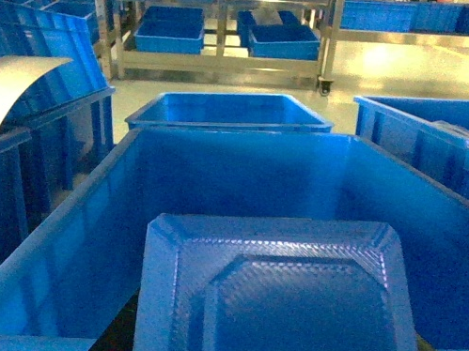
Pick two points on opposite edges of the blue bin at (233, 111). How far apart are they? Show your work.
True size ~ 32.1 cm
Endpoints: (138, 110), (317, 113)
Size in the image = sqrt((317 - 138)**2 + (113 - 110)**2) = 179 px
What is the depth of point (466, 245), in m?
0.299
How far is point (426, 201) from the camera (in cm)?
35.4
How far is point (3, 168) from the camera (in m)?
0.459
